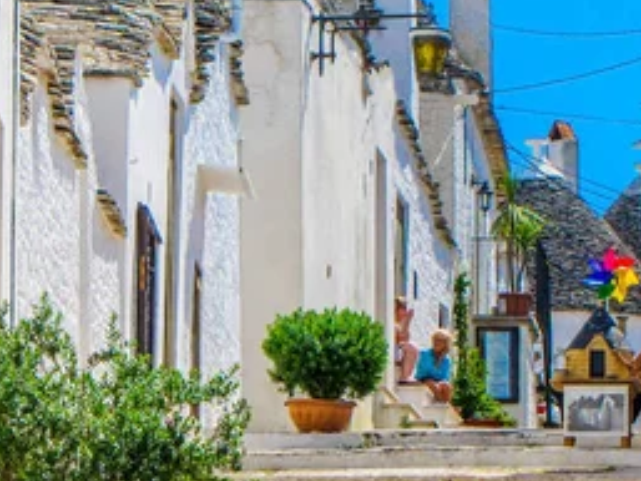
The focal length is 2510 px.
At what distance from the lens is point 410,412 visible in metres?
35.4

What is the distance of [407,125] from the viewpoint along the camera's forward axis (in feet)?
134

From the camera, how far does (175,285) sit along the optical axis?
25.2 metres

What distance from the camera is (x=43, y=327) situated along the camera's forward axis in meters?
9.04

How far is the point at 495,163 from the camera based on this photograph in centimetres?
5866

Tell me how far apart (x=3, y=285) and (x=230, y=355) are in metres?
12.5

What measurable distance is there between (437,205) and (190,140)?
1977cm

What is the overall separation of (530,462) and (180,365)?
715 centimetres

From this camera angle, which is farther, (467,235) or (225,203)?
(467,235)

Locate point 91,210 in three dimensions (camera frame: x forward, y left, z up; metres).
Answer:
(20.37, 1.86, 0.24)

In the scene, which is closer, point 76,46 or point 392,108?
point 76,46

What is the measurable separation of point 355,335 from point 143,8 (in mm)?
4634

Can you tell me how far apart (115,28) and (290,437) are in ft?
13.4

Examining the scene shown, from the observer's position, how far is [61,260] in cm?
1903

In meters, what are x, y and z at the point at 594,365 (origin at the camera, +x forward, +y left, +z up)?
(33.30, -3.62, -1.65)

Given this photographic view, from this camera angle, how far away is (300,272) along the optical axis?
3066 cm

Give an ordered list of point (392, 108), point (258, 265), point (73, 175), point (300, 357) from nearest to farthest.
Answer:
point (73, 175) → point (300, 357) → point (258, 265) → point (392, 108)

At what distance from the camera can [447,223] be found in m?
48.3

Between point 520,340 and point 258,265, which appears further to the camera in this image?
point 520,340

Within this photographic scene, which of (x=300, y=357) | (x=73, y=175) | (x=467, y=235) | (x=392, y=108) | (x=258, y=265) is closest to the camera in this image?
(x=73, y=175)

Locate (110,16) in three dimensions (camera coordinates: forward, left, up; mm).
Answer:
(22720, 1889, 2022)

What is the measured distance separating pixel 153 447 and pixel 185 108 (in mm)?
17062

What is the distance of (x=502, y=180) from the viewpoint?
5864 centimetres
